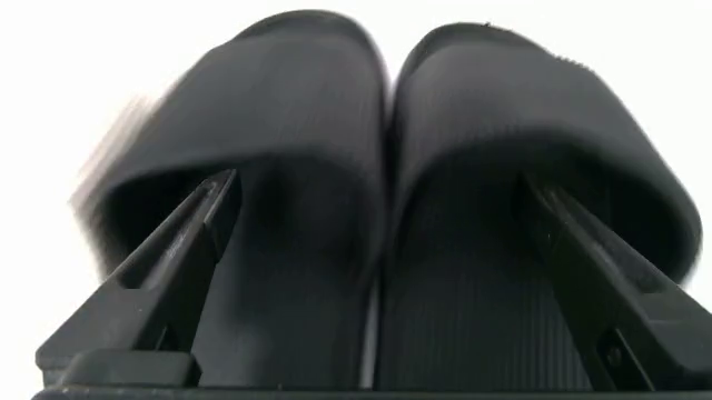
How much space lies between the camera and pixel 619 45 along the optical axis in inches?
8.80

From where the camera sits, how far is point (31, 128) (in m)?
0.231

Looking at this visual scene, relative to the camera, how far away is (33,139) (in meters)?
0.231

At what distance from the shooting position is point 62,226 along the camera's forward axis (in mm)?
201

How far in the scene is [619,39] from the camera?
221mm

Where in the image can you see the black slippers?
(388, 167)
